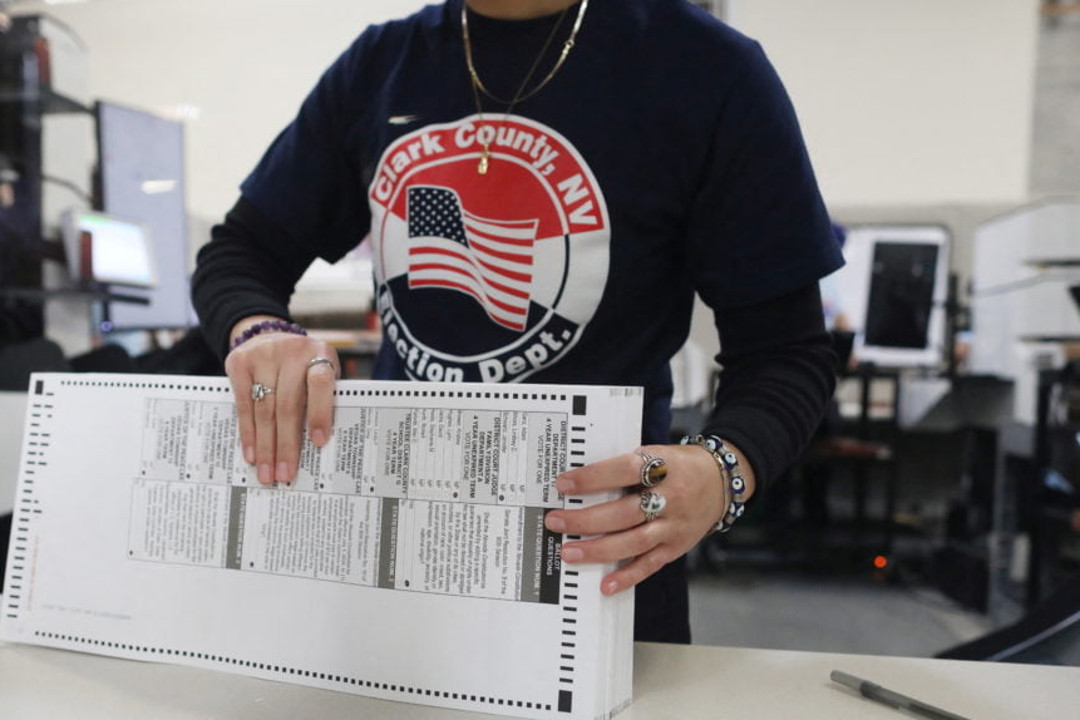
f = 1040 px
deeper of the gray pen and the black sleeve at [773, 379] ... the black sleeve
breadth of the printed ballot instructions at [329, 542] ... 21.7 cm
the beaded bracelet at [728, 476] measured length ... 6.5 cm
camera-nearest of the printed ballot instructions at [329, 542] and the purple beaded bracelet at [267, 329] ... the printed ballot instructions
the printed ballot instructions at [329, 542] tip-to-tip length ... 44.2 cm
range the gray pen at [937, 713] to the beaded bracelet at [728, 476] ... 20.9 cm
